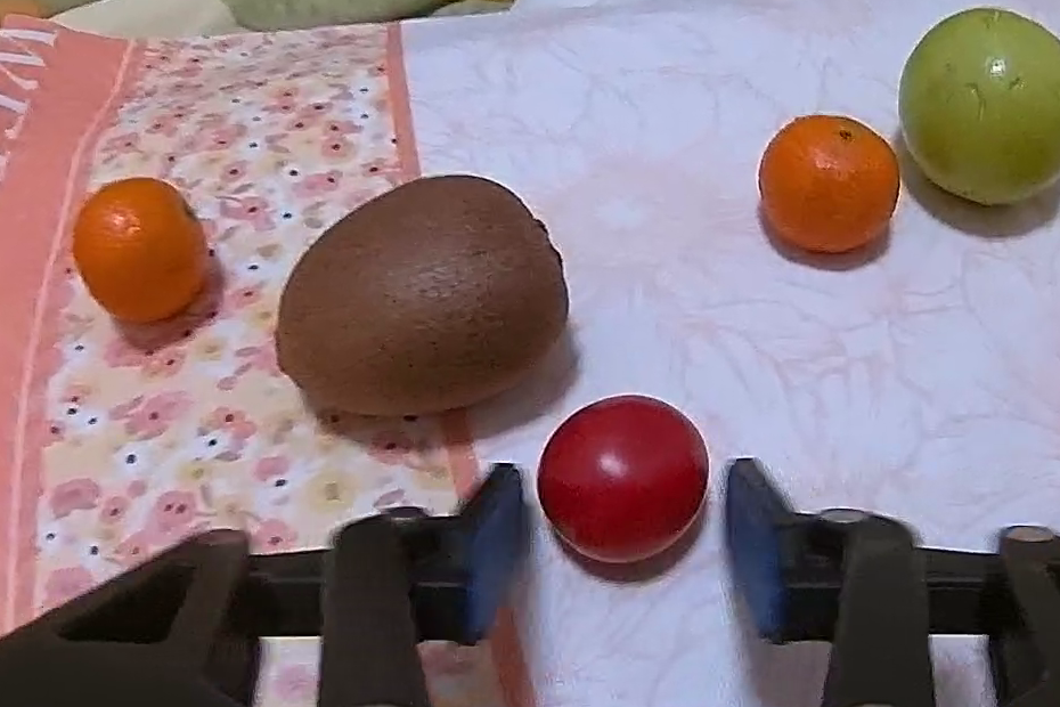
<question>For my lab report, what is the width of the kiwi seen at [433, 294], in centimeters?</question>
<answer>It's about 6.2 centimeters across.</answer>
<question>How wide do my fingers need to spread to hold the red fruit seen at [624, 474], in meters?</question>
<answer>Probably around 0.031 meters.</answer>
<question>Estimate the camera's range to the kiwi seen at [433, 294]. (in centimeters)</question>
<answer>About 16.4 centimeters from the camera.</answer>
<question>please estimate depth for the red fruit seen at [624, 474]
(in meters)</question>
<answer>Roughly 0.146 meters.</answer>
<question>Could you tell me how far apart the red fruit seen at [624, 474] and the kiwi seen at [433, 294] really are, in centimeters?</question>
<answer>It comes to 5.2 centimeters.</answer>
